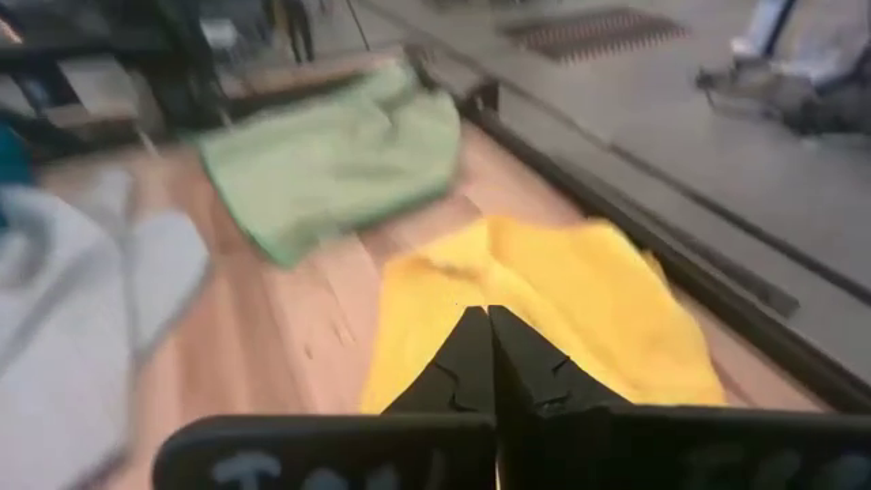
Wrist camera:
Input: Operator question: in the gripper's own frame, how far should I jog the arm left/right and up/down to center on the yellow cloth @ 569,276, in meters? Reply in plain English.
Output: The in-plane displacement from the gripper axis to the yellow cloth @ 569,276 amounts to 0.108 metres to the right and 0.109 metres down.
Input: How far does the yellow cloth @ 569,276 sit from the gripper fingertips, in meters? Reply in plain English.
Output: The distance from the fingertips to the yellow cloth @ 569,276 is 0.308 metres.
